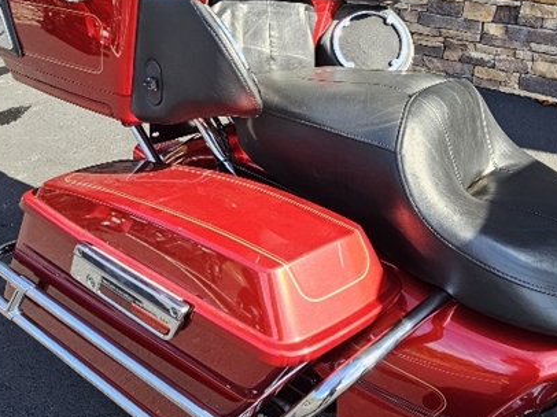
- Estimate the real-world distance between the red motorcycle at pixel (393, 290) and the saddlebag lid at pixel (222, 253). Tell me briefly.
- Straight-line distance, the red motorcycle at pixel (393, 290) to the saddlebag lid at pixel (222, 253): 260 millimetres.
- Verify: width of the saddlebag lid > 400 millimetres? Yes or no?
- no
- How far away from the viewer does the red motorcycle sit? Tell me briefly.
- Relative to the camera, the red motorcycle sits at a depth of 1140 millimetres.
